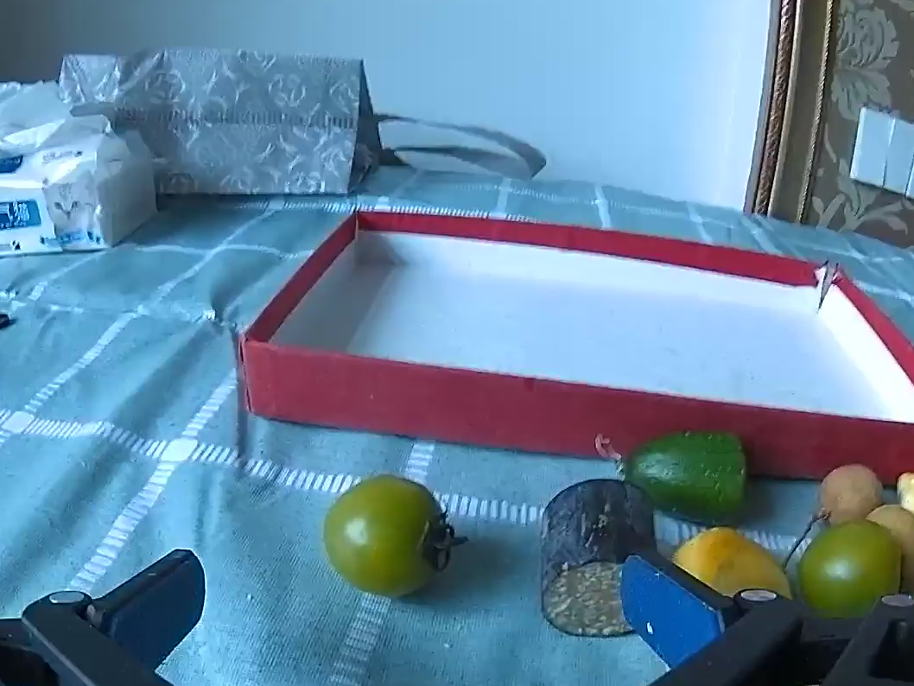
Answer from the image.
Scanning the picture left to right like English text, which would you reach first, the green tomato at pixel column 385, row 535 or the tissue pack at pixel column 55, row 187?
Answer: The tissue pack.
In a 1x2 grid whose cells are indexed by increasing x, which cell contains the dark sugarcane stub at pixel column 595, row 556, column 0 or column 1?
Answer: Column 1.
If the camera may only move in a straight line, which of the dark sugarcane stub at pixel column 595, row 556 or the tissue pack at pixel column 55, row 187 is the shorter trip to bump?
Answer: The dark sugarcane stub.
Which side of the tissue pack at pixel column 55, row 187 needs a block so the green tomato at pixel column 385, row 535 can't slide sideways into it, right or left, from the camera's view?
Answer: Right.
If the goal is to get the grey patterned bag at pixel column 250, row 118 farther from the photo's vertical midline, should I tap its right or left side?
Answer: Right.
